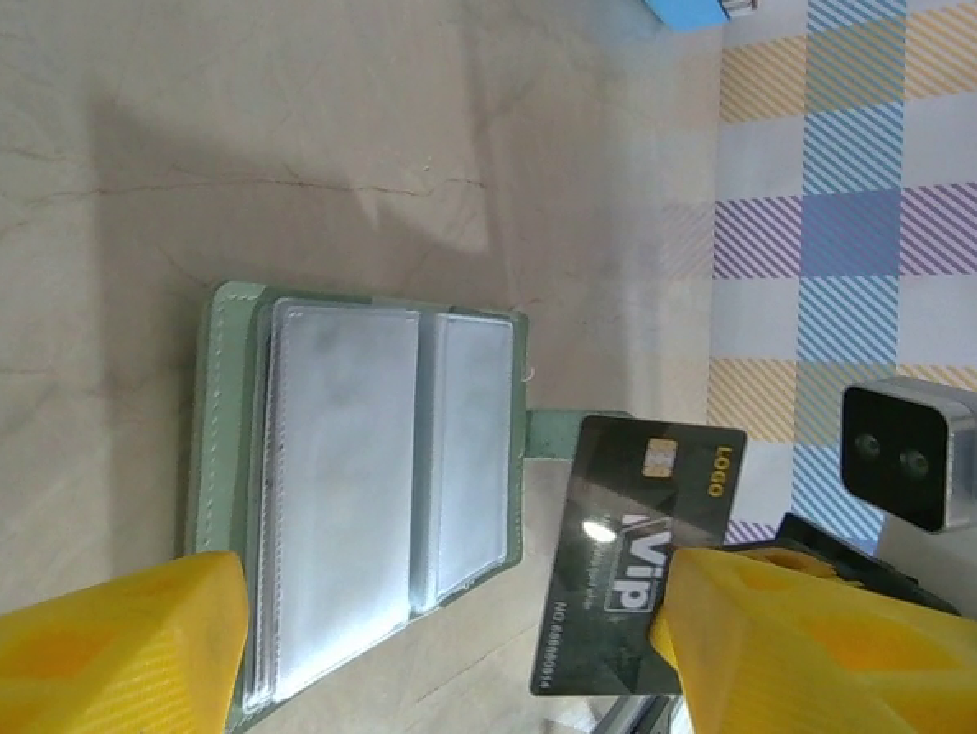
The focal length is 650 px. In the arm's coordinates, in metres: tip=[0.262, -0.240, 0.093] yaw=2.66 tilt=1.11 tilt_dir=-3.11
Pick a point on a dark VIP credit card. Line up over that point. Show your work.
Dark VIP credit card: at (653, 483)
Going straight down, the gripper lands at: (130, 518)
Gap right in the image ≈ 0.108 m
Gap up in the image ≈ -0.006 m (measured in the arm's xy plane; from this camera angle, the point appears above the landing spot)
Image right, in the arm's axes = (cos(yaw), sin(yaw)) = (cos(2.66), sin(2.66)) = (-0.886, 0.463)
Image up, in the arm's axes = (-sin(yaw), cos(yaw)) = (-0.463, -0.886)
Move = gap right · image right + gap up · image up = 0.108 · (-0.886, 0.463) + (-0.006) · (-0.463, -0.886) = (-0.093, 0.055) m
New position = tip + move = (0.262, -0.240) + (-0.093, 0.055) = (0.169, -0.185) m
Length of the move = √((-0.093)² + 0.055²) = 0.108 m
Lined up to begin with (within 0.02 m)? 0.108 ≥ 0.02, so no
